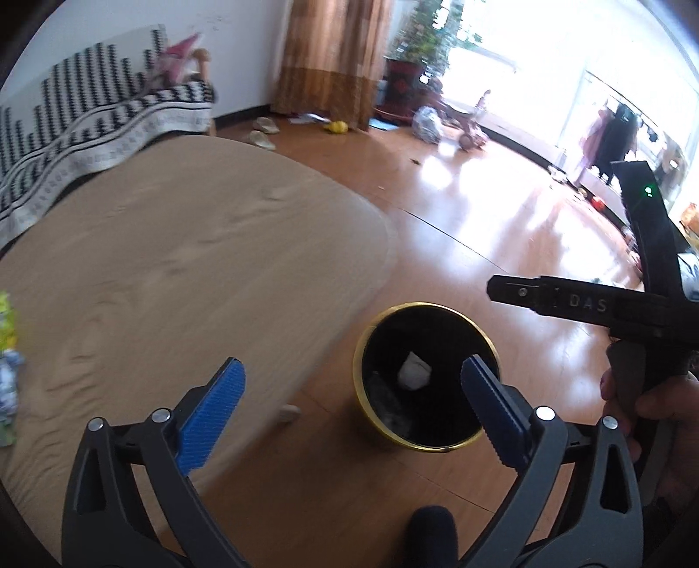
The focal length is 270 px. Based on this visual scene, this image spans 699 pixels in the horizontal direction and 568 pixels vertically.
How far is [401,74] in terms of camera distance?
1.689m

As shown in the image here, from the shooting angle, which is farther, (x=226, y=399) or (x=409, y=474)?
(x=409, y=474)

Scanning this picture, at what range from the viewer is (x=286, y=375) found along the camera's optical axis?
0.156m

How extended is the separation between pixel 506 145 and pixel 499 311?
2603 mm

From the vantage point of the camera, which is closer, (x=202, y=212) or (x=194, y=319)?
(x=194, y=319)

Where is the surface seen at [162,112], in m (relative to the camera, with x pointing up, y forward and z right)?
(0.639, 0.662, -0.703)

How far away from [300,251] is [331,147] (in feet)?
4.704

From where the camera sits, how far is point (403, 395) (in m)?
0.544

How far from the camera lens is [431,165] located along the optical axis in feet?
4.814

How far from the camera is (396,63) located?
5.284 ft

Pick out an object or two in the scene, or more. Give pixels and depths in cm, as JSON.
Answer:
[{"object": "pale wooden table", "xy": [153, 271], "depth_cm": 19.0}]

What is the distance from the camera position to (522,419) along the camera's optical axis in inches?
2.38

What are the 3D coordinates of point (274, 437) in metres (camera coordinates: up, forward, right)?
(-0.327, 0.489, -0.161)

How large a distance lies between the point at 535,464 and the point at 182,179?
0.409 meters

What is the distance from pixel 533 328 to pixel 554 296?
2.747 ft

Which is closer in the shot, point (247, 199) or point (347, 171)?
point (247, 199)

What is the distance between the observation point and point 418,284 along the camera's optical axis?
820 mm

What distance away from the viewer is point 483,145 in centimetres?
203.5
